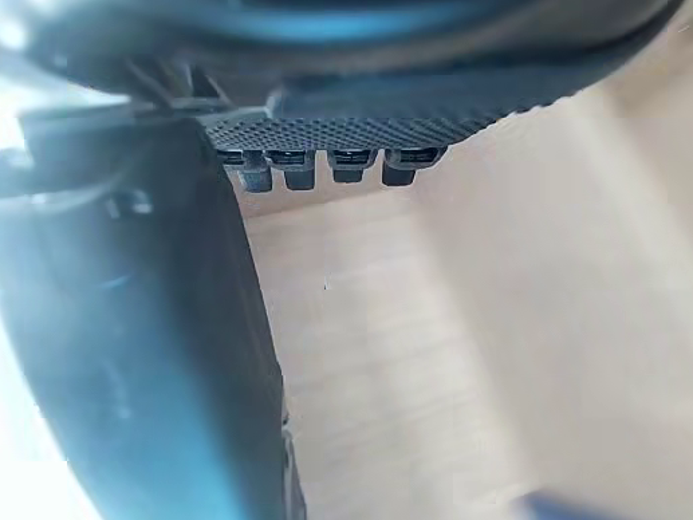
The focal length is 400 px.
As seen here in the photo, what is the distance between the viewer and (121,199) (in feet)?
0.151

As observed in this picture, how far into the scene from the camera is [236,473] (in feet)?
0.214

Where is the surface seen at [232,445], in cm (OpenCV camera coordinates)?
(-1.8, 3.0, 6.3)

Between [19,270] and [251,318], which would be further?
[251,318]

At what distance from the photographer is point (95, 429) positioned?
0.179 feet

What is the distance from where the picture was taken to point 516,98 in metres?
0.062

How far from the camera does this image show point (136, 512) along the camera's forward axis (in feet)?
0.200

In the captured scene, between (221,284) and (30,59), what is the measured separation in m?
0.037

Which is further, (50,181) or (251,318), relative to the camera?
(251,318)

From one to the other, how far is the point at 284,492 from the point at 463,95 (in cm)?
7.7

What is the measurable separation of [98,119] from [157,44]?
1.1 centimetres

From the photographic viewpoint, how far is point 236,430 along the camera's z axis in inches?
2.51

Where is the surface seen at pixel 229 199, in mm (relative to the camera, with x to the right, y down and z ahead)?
(-18, -9, 62)

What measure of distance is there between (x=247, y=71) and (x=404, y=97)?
2.2cm

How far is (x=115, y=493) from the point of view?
59 mm

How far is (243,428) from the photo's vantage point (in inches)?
2.55

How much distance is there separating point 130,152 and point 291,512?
2.88 inches

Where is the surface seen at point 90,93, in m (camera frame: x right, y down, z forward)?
(-0.032, -0.021, 0.050)

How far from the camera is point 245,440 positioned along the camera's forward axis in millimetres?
66
